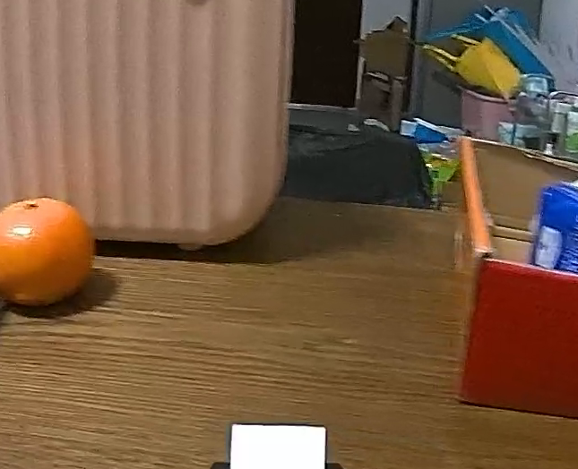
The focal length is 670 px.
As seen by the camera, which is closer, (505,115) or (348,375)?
(348,375)

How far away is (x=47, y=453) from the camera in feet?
0.795

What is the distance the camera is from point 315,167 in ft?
3.982

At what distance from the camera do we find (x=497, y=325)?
0.884 ft

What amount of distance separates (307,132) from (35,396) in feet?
3.353

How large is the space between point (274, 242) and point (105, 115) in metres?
0.143

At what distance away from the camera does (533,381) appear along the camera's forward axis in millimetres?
276

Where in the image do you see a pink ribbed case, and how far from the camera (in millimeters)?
(66, 57), 369 millimeters

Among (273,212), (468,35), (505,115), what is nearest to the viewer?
(273,212)

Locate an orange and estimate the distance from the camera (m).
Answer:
[37, 250], 0.334 m

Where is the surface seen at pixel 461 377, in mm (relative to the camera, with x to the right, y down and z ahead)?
(77, 62, 284)

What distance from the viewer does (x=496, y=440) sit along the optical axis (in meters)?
0.264

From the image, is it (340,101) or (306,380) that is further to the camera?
(340,101)

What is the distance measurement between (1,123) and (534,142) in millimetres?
1964

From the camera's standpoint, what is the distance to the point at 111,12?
0.359m

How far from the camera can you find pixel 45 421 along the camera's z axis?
0.856 feet

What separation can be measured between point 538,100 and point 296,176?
3.849 ft

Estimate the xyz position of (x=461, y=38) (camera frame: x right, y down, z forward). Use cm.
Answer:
(70.2, -81.7, 262.4)

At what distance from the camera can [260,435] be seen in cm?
13.7
